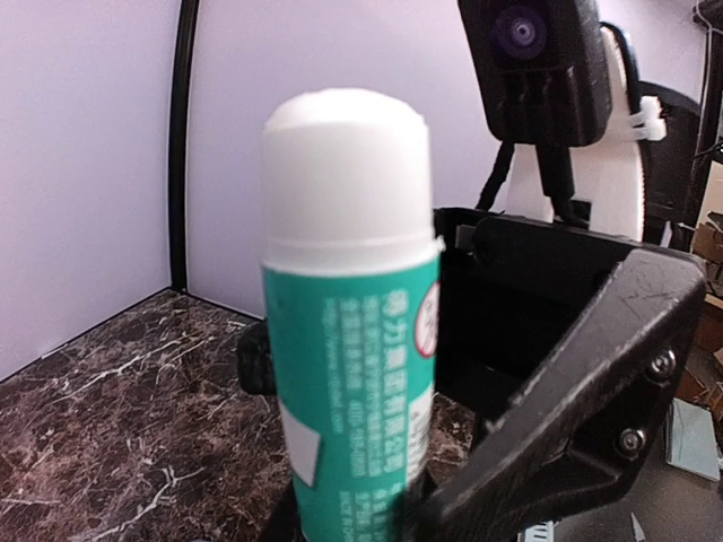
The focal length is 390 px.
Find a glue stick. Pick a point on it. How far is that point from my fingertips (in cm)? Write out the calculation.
Where the fingertips would meet: pixel (361, 478), depth ≈ 9.2 cm
Glue stick: pixel (353, 254), depth ≈ 4.3 cm
Forward = object depth - fingertip depth = 4.3 - 9.2 = -4.9 cm
Right of the fingertips ≈ -0.2 cm
Down from the fingertips ≈ -5.6 cm
Distance = sqrt(forward^2 + right^2 + down^2) = sqrt((-4.9)^2 + (-0.2)^2 + (-5.6)^2) = 7.4 cm
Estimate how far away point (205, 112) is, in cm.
75.3
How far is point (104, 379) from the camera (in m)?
0.52
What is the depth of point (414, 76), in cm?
58.7
